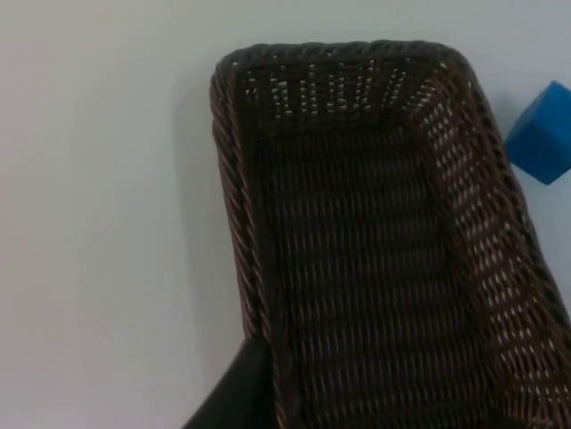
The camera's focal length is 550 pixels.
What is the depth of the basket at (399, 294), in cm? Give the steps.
True size ≈ 18.9 cm
Edge pixels: (236, 264), (528, 218)
Size in pixels = √((528 - 236)² + (264 - 218)²) = 296 px
Distance = focal length · true size / size in pixels = 550 · 18.9 / 296 = 35.1 cm
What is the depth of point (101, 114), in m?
0.407
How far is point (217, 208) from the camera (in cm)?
39.2
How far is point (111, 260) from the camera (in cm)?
36.3
